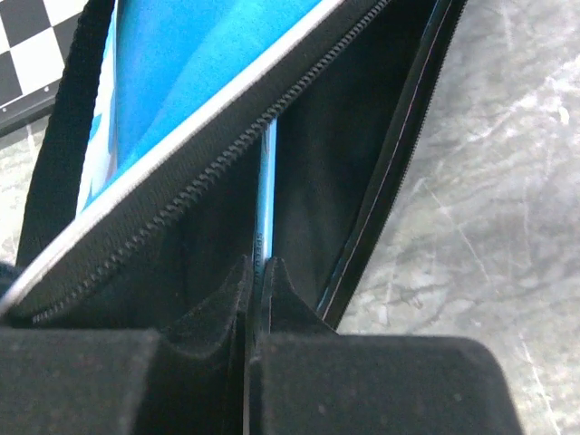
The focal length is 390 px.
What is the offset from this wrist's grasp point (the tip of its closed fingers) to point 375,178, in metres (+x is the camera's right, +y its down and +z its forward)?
(0.060, -0.040, 0.081)

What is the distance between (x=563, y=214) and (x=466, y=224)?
51mm

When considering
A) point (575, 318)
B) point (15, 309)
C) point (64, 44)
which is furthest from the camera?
point (64, 44)

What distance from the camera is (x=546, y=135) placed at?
22.4 cm

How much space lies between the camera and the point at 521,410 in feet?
0.723

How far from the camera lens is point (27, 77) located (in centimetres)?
26.1

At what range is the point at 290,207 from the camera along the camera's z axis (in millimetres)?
229

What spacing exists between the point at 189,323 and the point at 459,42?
232 mm

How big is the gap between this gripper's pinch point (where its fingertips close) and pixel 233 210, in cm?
8.4

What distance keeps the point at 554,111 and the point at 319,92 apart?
13.3 centimetres

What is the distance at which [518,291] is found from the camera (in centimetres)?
22.3

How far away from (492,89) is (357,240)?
118mm

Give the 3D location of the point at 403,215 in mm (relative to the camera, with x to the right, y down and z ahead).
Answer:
(67, -1, 236)

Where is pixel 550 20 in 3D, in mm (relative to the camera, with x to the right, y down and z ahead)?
(149, -113, 227)

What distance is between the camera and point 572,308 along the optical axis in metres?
0.219

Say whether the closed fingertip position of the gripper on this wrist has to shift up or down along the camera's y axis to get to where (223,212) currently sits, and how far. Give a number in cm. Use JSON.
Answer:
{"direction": "up", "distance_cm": 2.1}

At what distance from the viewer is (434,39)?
229 mm

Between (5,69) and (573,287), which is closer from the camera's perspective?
(573,287)

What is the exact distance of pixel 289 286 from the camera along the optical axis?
110 mm

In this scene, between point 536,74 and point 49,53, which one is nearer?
point 536,74

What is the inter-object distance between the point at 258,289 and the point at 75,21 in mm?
250

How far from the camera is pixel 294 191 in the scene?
9.01 inches

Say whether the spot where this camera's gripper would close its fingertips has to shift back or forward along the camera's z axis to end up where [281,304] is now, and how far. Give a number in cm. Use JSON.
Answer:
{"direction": "back", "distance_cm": 5.5}

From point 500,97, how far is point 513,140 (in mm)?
26

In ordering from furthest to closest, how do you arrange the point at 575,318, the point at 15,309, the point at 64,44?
the point at 64,44 → the point at 575,318 → the point at 15,309

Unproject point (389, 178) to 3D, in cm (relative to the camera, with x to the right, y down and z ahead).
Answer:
(5.8, -2.3, 23.1)

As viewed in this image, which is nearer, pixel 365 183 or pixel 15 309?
pixel 15 309
